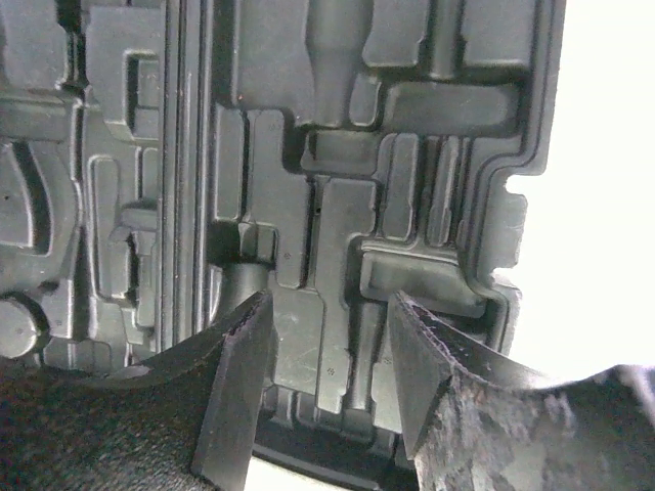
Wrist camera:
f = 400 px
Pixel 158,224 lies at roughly 7.6 inches from the camera.
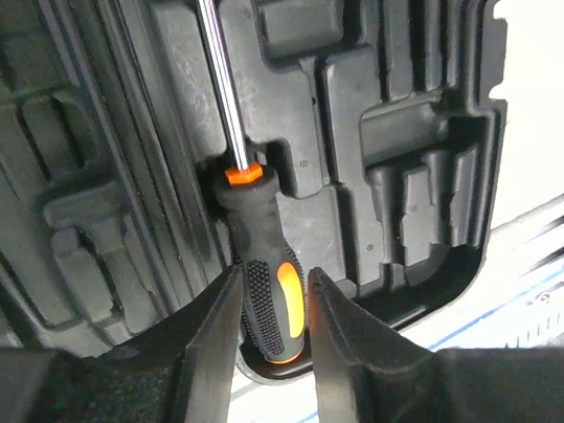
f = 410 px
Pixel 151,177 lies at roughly 5.6 inches from the camera.
